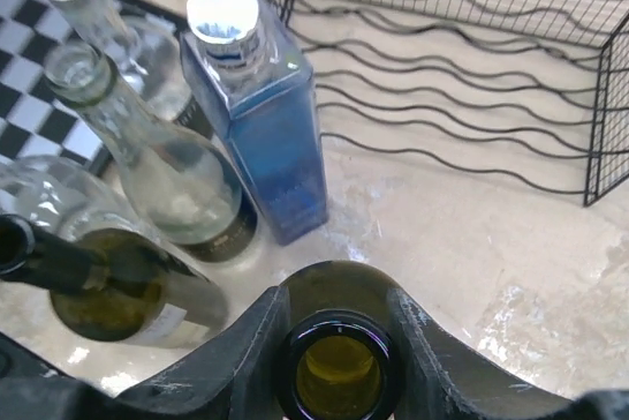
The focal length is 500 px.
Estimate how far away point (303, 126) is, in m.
0.30
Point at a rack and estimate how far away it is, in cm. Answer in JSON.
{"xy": [498, 52], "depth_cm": 56.8}
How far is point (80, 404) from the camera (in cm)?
3.5
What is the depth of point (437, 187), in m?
0.53
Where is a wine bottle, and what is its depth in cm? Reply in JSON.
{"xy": [124, 291], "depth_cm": 29.7}
